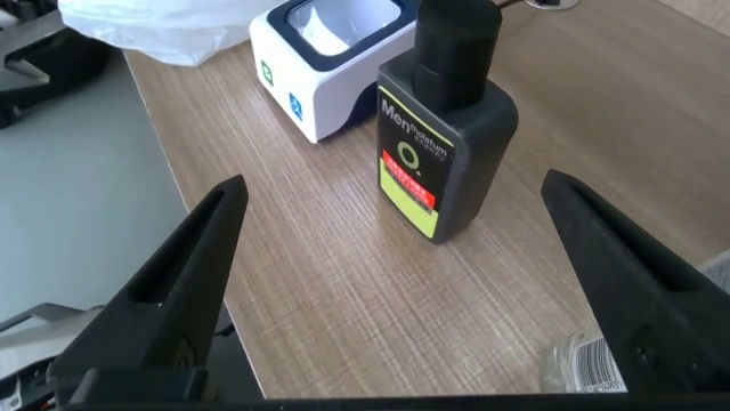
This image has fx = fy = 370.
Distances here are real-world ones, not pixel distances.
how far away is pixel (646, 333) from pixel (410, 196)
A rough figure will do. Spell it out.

Fourteen centimetres.

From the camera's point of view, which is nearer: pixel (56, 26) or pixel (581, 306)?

Pixel (581, 306).

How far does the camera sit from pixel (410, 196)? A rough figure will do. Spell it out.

Twenty-one centimetres.

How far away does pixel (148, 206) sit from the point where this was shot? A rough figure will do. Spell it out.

One hundred eight centimetres.

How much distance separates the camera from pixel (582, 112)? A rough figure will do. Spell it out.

Twenty-seven centimetres.

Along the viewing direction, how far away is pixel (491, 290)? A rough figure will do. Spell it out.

Twenty-one centimetres.

